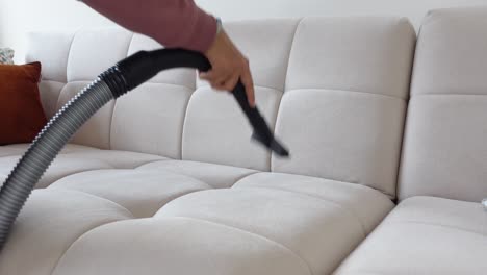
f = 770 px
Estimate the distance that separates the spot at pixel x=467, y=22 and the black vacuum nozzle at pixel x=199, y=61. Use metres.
1.146 m
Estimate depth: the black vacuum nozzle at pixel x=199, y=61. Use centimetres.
165.9 cm
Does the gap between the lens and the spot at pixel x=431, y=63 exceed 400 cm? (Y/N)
N
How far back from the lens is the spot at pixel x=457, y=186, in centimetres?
236.4 cm
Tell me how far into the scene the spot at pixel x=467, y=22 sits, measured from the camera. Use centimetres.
245.1 cm
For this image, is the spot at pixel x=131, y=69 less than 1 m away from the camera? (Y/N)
N
